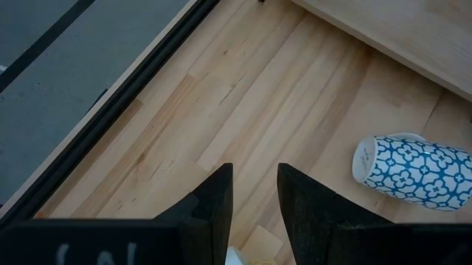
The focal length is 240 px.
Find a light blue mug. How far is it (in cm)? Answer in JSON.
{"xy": [417, 169], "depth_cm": 27.1}
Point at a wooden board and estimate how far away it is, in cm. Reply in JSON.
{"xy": [418, 30], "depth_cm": 35.2}
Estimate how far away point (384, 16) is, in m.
0.355
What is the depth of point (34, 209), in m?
0.312
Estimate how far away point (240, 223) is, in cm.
32.4
